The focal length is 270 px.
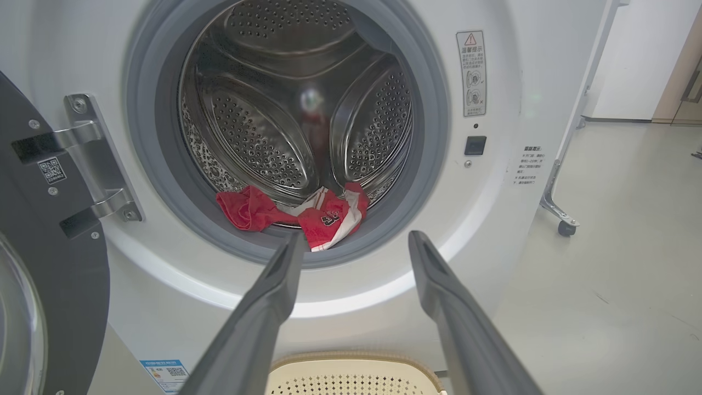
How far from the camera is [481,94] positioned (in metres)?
0.277

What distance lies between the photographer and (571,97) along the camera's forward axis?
0.269 meters

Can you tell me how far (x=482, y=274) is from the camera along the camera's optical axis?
15.40 inches

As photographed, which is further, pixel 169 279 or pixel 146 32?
pixel 169 279

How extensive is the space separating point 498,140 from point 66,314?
465mm

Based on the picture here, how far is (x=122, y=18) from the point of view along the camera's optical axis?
22.2 centimetres

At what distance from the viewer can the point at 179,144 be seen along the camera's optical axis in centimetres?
33.1

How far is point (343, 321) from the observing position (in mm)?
437

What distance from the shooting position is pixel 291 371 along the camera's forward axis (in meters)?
0.455

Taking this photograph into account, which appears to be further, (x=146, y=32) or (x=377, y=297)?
(x=377, y=297)

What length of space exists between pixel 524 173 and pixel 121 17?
1.421 feet

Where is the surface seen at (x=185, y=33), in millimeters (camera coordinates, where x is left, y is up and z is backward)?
(153, 163, -240)

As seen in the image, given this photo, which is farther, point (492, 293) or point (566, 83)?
point (492, 293)

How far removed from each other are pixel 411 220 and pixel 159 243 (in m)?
0.331

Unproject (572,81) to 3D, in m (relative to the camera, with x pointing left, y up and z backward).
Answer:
(-0.224, 0.130, -0.261)

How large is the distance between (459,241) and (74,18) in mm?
468

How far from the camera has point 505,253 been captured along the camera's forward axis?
0.371m

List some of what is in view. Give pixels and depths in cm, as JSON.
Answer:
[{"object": "grey seal", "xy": [356, 255], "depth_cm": 38.4}]
